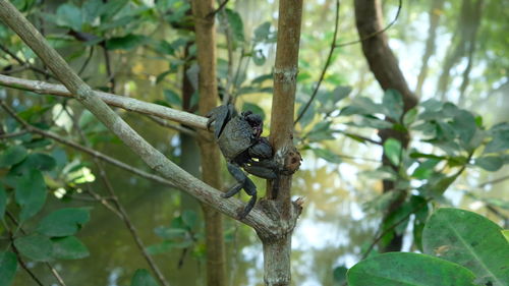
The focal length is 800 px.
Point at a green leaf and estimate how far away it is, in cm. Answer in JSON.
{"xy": [64, 222], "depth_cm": 75.8}
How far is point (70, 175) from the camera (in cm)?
101.0
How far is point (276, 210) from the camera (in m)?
0.607
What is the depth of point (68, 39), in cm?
90.6
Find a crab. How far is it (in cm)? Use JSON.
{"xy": [242, 150], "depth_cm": 64.9}
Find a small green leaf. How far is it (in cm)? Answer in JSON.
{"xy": [408, 271], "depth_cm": 52.2}
